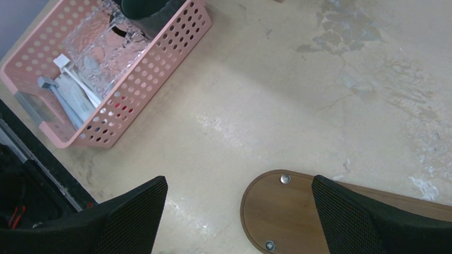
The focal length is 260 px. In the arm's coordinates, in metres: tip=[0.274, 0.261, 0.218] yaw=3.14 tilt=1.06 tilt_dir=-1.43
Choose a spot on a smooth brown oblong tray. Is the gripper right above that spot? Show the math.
Smooth brown oblong tray: at (280, 219)
Going straight down, the gripper lands at: (278, 188)
Error right in the picture ≈ 0.000 m
Error up in the picture ≈ -0.036 m
Picture right, in the arm's axes = (cos(yaw), sin(yaw)) = (cos(3.14), sin(3.14)) = (-1.000, 0.002)
Picture up, in the arm's axes = (-sin(yaw), cos(yaw)) = (-0.002, -1.000)
Move = error right × picture right + error up × picture up = 0.000 × (-1.000, 0.002) + (-0.036) × (-0.002, -1.000) = (0.000, 0.036) m
New position = tip + move = (0.274, 0.261) + (0.000, 0.036) = (0.274, 0.297) m
Length of the move = √(0.000² + 0.036²) = 0.036 m
Lined up (within 0.02 m)? 0.036 ≥ 0.02, so no
